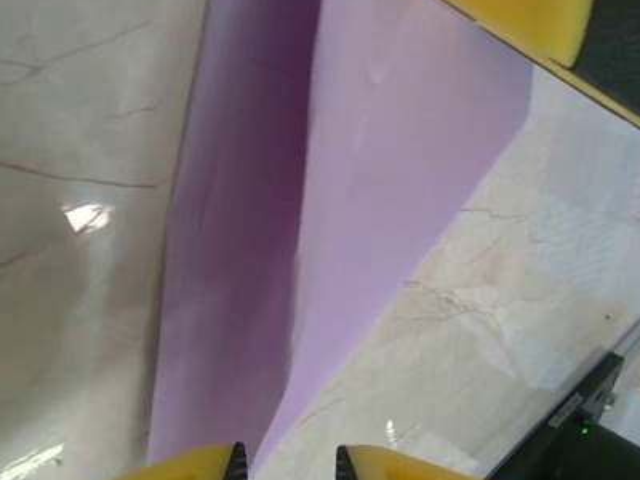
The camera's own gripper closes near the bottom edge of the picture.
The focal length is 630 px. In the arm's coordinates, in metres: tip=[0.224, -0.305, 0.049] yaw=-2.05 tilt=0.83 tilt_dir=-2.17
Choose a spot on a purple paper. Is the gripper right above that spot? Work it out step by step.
Purple paper: pixel (352, 108)
Spot straight below the gripper: (156, 374)
Gap right in the image ≈ 0.051 m
Gap up in the image ≈ 0.037 m
Image right, in the arm's axes = (cos(yaw), sin(yaw)) = (cos(-2.05), sin(-2.05)) = (-0.461, -0.887)
Image up, in the arm's axes = (-sin(yaw), cos(yaw)) = (0.887, -0.461)
Move = gap right × image right + gap up × image up = 0.051 × (-0.461, -0.887) + 0.037 × (0.887, -0.461) = (0.009, -0.062) m
Goal = tip + move = (0.224, -0.305) + (0.009, -0.062) = (0.233, -0.367) m
Distance to move = √(0.009² + (-0.062)²) = 0.063 m
Lined up (within 0.02 m)? 0.063 ≥ 0.02, so no
